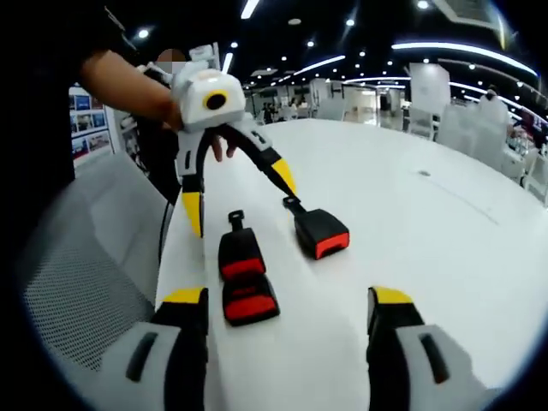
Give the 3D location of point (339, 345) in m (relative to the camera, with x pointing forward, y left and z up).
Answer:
(0.117, -0.051, -0.116)

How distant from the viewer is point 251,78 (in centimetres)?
493.2

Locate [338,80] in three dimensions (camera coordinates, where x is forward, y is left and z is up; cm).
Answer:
(490.5, -204.2, 456.4)

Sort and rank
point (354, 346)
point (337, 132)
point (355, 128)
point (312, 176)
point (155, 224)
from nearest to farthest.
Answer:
point (354, 346), point (155, 224), point (312, 176), point (337, 132), point (355, 128)

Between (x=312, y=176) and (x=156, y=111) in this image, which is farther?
(x=312, y=176)

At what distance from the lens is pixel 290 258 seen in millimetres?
215

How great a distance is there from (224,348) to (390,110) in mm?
6296

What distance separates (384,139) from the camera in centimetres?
69.6

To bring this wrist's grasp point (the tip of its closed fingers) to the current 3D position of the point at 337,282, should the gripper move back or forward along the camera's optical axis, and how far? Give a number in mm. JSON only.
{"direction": "forward", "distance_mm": 50}

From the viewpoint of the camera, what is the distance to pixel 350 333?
0.408 ft

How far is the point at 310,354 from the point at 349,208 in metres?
0.228

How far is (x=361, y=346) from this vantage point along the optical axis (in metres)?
0.111

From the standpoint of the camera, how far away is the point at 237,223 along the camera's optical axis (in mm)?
284

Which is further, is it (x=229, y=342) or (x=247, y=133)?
(x=247, y=133)

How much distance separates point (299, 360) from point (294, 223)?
175 millimetres

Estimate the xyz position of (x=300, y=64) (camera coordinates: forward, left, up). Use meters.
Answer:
(4.425, -0.634, 4.699)

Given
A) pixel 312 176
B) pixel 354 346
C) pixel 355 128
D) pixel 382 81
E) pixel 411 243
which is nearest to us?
pixel 354 346

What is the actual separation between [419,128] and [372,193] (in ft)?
9.305

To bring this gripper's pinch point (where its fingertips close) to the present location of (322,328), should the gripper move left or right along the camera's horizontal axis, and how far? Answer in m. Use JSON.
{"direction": "right", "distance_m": 0.034}

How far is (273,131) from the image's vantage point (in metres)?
1.160

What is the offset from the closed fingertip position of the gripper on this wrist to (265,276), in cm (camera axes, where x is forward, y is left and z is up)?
(5.0, 2.0, -0.7)

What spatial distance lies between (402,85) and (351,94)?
1821mm

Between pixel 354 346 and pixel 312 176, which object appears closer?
pixel 354 346

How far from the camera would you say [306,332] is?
13.4cm

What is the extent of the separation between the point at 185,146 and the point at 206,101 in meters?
0.062

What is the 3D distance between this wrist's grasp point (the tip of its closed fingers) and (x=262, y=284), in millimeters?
39

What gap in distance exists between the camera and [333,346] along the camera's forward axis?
11.8 cm
